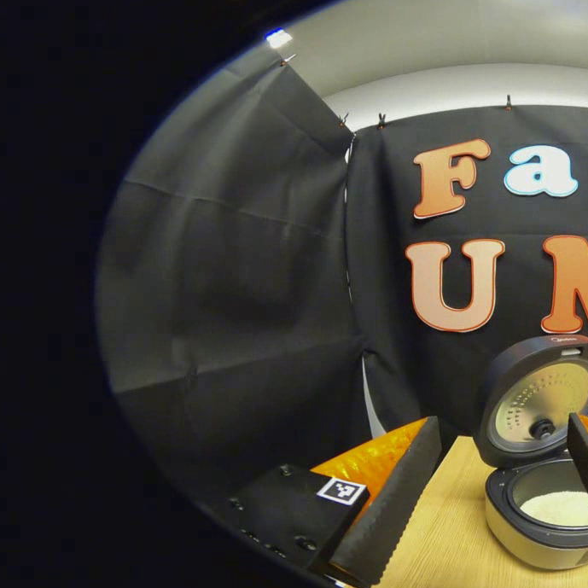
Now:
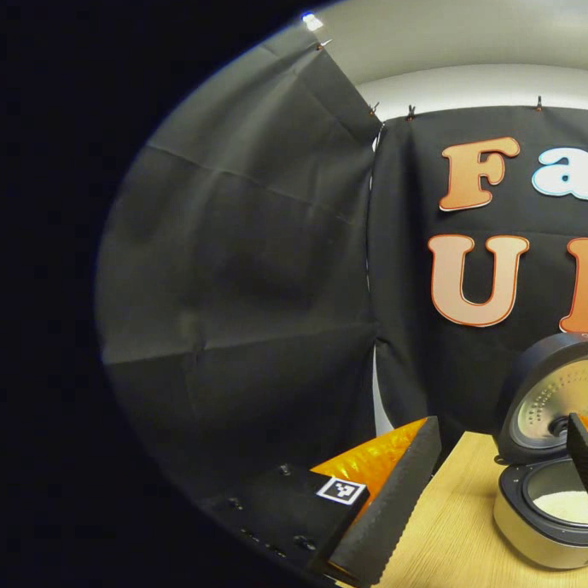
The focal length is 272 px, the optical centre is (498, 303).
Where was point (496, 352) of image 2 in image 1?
[480, 357]
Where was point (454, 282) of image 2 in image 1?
[434, 290]
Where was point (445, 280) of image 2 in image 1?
[425, 288]
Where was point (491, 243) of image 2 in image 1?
[467, 248]
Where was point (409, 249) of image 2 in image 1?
[388, 259]
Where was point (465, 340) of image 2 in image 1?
[449, 346]
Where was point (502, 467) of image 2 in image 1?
[491, 470]
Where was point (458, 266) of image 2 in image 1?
[437, 273]
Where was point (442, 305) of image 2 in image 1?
[424, 312]
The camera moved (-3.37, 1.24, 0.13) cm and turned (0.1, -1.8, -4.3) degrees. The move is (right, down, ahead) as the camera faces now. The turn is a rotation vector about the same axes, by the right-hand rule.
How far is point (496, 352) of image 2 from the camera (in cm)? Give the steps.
Same point in image 1: (480, 357)
Lens distortion: too large to triangulate
Estimated depth: about 82.3 cm
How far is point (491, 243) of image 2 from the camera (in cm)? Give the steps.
Same point in image 1: (467, 248)
Lens distortion: too large to triangulate
Estimated depth: about 79.6 cm
